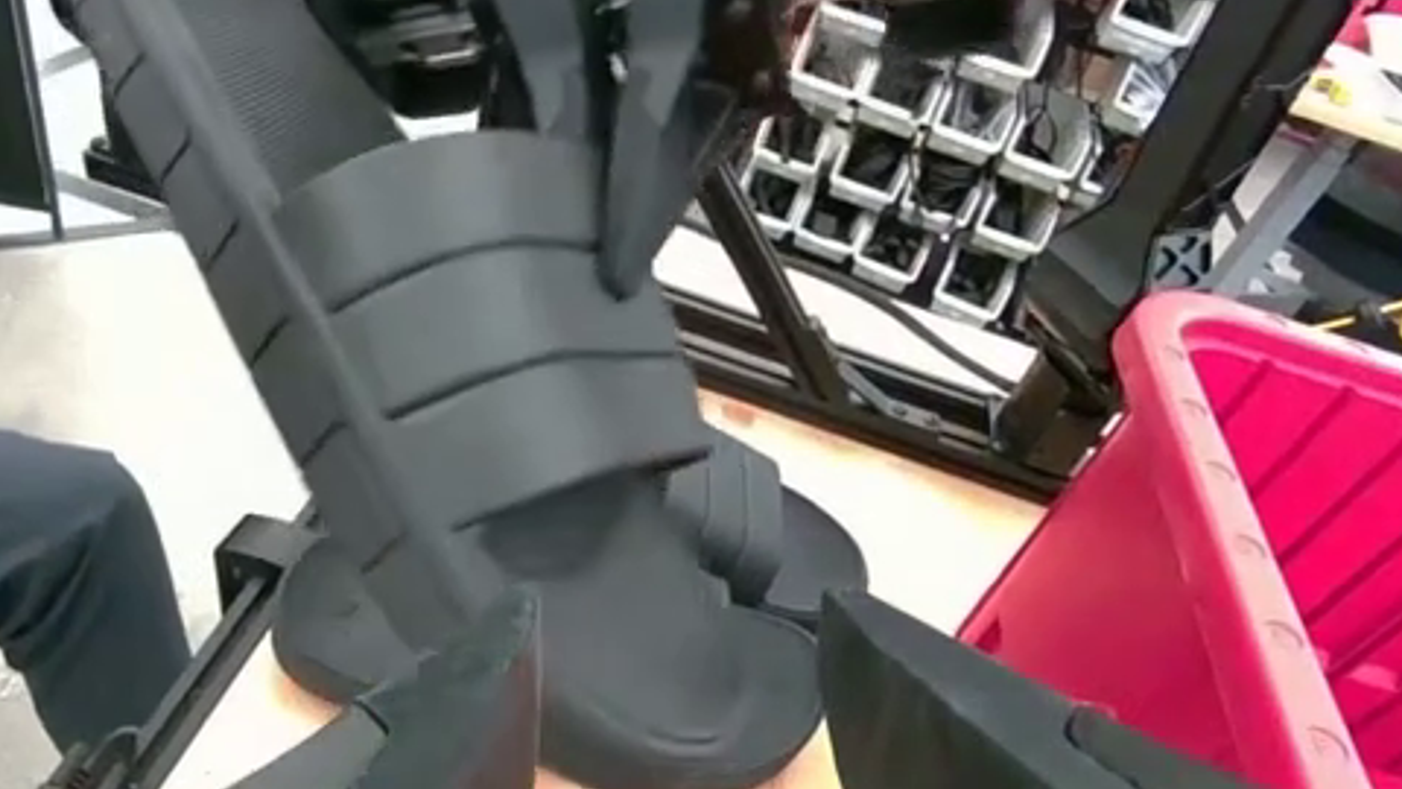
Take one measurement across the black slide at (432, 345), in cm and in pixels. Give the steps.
Actual span ~ 8.7 cm
Edges: (277, 423), (594, 266)
Span in pixels = sqrt((594 - 277)**2 + (423 - 266)**2) = 354 px
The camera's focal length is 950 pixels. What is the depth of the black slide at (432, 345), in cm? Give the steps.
Depth = focal length * actual span / span in pixels = 950 * 8.7 / 354 = 23.3 cm
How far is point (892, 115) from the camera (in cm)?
199.1
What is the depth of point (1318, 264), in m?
2.273
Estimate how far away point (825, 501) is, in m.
0.544
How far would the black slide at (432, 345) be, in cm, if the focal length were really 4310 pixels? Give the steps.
Depth = focal length * actual span / span in pixels = 4310 * 8.7 / 354 = 105.9 cm
